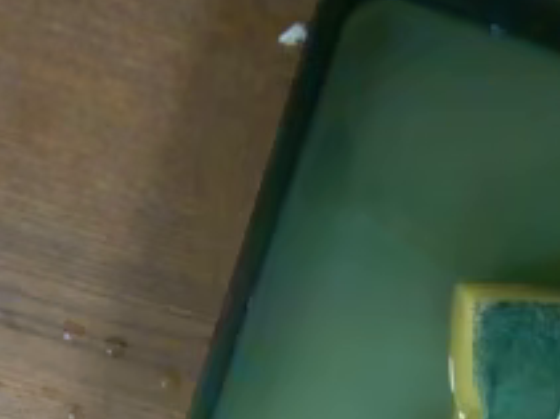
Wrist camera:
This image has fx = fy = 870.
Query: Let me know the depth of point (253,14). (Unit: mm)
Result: 301 mm
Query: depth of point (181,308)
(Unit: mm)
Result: 305 mm
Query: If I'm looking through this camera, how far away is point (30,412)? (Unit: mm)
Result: 307 mm
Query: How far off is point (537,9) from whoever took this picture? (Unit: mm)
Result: 271 mm
